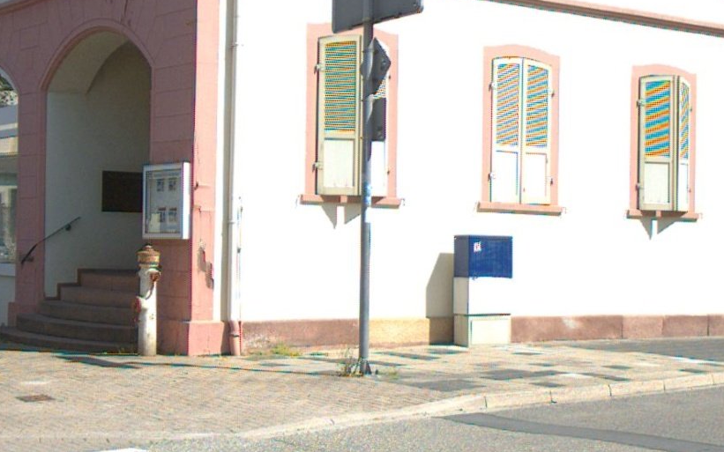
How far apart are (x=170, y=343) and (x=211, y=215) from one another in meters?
1.53

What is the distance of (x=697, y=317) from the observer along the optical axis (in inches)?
850

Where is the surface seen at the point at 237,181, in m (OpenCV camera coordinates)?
(-1.46, -0.49, 16.73)

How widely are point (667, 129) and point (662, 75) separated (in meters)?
0.78

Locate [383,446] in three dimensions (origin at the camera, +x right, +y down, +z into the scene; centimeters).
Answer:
(16, 160, 1083)

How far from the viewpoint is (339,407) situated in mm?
12728

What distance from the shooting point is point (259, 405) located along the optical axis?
12688 mm

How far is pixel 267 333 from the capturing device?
668 inches

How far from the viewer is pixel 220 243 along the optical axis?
1665cm

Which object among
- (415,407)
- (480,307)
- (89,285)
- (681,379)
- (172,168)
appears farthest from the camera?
(89,285)

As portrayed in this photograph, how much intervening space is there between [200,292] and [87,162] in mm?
4559

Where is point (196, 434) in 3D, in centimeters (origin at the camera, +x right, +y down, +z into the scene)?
(-131, 158, 1124)

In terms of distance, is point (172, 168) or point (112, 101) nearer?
point (172, 168)

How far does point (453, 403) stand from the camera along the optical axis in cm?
1289

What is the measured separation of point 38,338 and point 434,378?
6039 mm

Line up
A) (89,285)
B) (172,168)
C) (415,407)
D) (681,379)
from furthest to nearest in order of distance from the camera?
(89,285), (172,168), (681,379), (415,407)

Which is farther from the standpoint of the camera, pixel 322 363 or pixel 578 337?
pixel 578 337

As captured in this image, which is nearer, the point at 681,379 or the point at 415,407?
the point at 415,407

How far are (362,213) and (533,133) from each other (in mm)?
3100

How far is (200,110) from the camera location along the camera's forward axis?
54.2 ft

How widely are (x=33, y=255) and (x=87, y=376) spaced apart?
6.08 m

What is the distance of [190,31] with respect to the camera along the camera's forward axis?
16.6 meters

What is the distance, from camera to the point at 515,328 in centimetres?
1935
